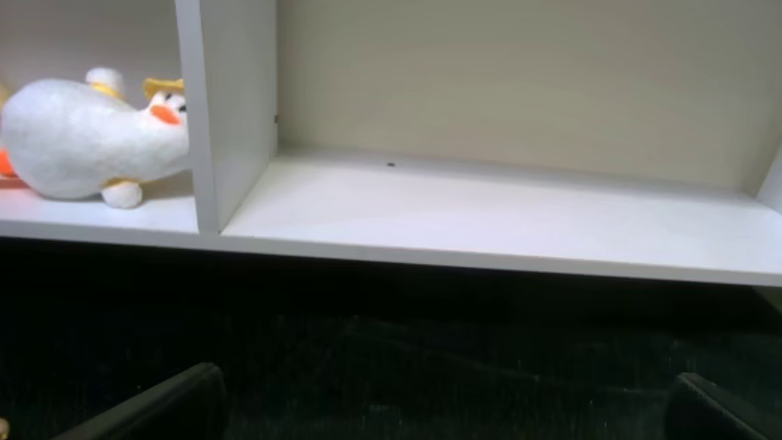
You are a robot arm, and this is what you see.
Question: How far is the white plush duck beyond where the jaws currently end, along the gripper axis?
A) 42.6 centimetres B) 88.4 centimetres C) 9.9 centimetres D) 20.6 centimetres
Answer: D

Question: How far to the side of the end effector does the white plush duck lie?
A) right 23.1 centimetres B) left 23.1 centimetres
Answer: B

